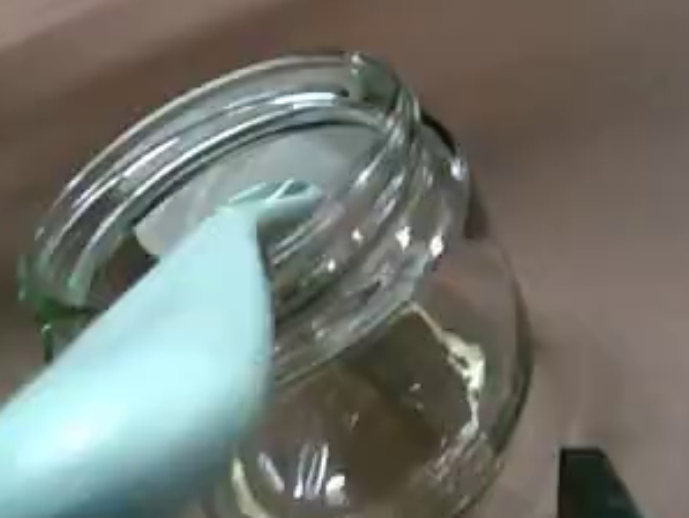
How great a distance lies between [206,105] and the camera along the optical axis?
0.613ft

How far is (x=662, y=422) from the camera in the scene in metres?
0.166

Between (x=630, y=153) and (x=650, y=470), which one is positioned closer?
(x=650, y=470)

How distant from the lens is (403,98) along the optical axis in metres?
0.159

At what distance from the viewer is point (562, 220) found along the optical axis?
218 mm

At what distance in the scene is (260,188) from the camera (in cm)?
16.5

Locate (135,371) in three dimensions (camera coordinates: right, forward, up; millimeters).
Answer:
(-24, 106, -13)

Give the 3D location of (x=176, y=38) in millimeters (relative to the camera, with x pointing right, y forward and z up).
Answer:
(-84, 442, 111)

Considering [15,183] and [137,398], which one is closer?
[137,398]

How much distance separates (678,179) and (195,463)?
15.0 centimetres

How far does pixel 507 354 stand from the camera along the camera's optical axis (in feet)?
0.628

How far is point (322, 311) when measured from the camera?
5.39 inches

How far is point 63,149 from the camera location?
38.9 centimetres

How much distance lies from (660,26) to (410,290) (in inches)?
6.67

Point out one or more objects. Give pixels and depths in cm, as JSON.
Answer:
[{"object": "bottle", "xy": [283, 317], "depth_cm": 13.4}]

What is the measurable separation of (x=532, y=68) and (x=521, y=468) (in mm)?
149

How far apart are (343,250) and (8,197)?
273 mm

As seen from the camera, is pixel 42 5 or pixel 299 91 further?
pixel 42 5
